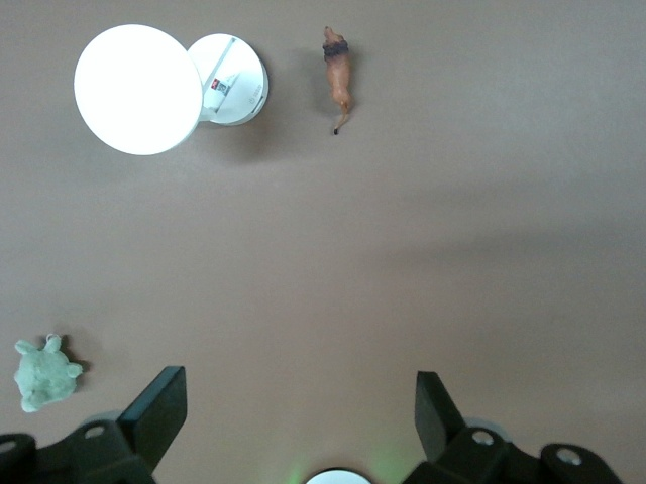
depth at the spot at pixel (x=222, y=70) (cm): 54.5
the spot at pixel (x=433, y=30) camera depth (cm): 54.9
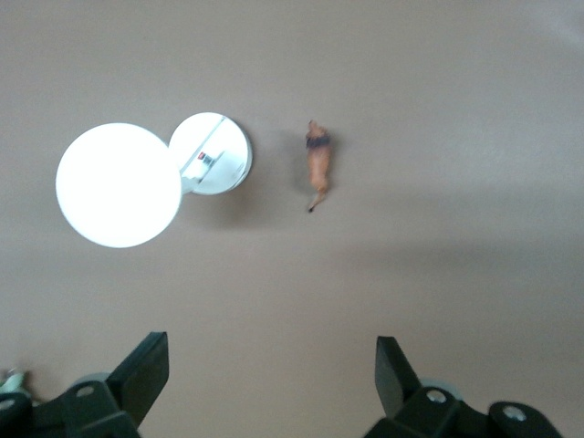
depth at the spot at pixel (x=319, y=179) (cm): 49.4
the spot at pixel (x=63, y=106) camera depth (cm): 55.2
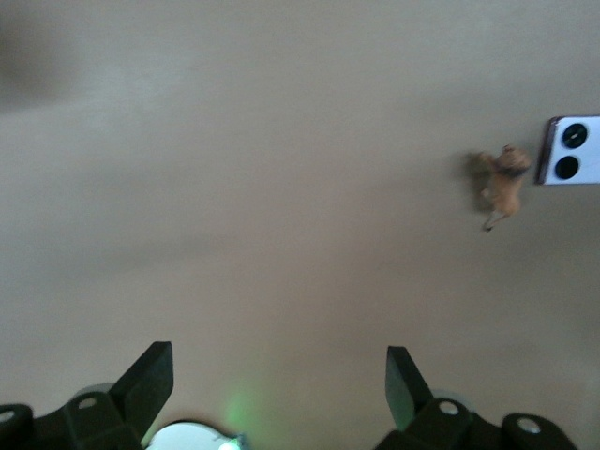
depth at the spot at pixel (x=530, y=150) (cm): 47.0
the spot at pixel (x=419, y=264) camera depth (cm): 53.0
